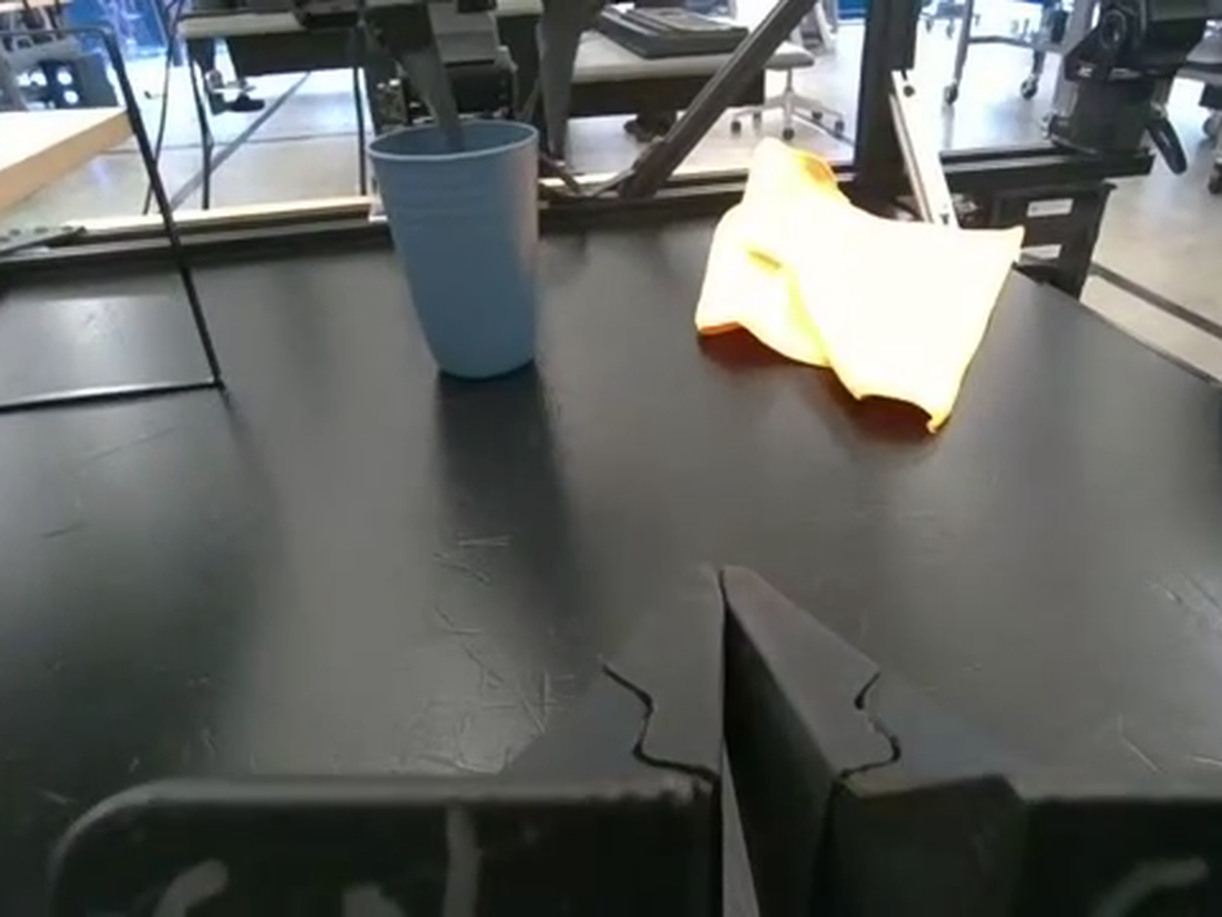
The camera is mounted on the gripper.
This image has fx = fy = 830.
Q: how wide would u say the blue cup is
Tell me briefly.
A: Approximately 7.0 centimetres.
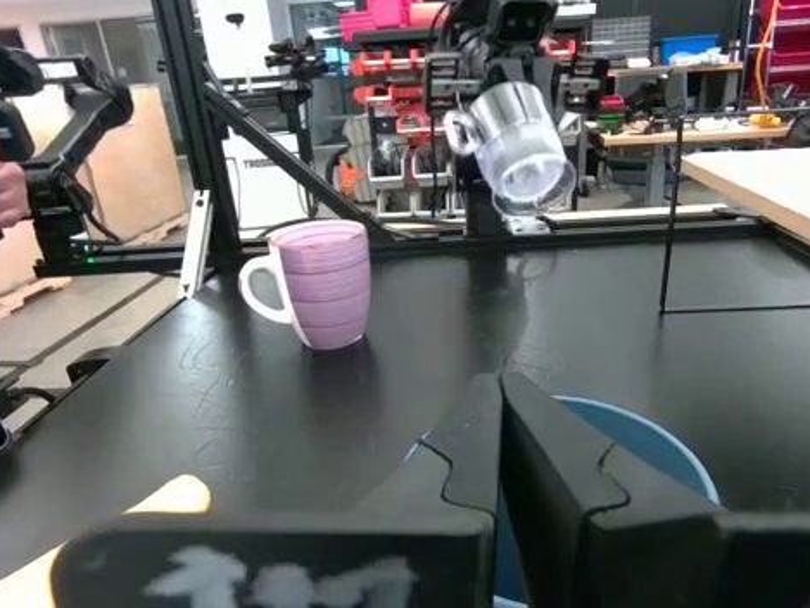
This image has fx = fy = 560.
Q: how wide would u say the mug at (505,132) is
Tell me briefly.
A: Approximately 6.7 centimetres.
